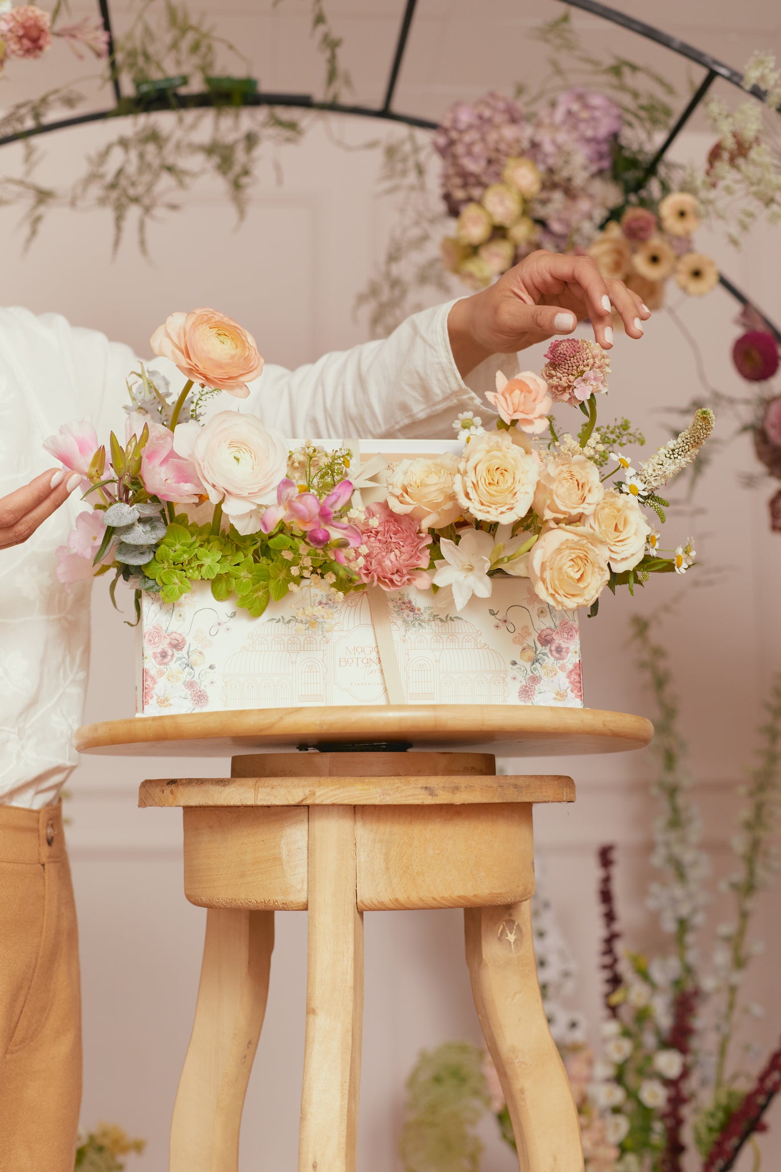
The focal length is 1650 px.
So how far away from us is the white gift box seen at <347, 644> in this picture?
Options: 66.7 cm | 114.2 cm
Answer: 114.2 cm
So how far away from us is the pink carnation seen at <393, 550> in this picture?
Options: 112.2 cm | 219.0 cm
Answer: 112.2 cm
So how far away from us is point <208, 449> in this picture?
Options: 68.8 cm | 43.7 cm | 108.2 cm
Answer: 108.2 cm
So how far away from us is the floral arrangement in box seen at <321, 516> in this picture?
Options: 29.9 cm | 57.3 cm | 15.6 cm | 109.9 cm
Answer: 109.9 cm
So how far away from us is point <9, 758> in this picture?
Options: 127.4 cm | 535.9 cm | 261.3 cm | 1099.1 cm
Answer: 127.4 cm
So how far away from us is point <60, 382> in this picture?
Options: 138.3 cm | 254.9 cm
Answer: 138.3 cm
